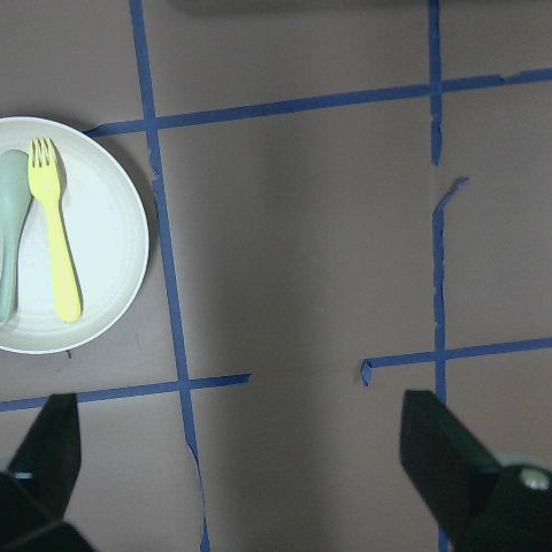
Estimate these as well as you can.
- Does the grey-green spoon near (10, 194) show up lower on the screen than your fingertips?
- no
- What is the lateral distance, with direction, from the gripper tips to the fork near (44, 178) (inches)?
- left 5.8 inches
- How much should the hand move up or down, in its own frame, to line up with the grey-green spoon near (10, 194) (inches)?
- up 1.7 inches
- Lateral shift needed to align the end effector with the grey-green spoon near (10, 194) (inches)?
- left 7.0 inches
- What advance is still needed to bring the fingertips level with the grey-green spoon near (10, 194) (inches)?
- 12.0 inches
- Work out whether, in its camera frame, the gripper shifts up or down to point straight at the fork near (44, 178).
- up
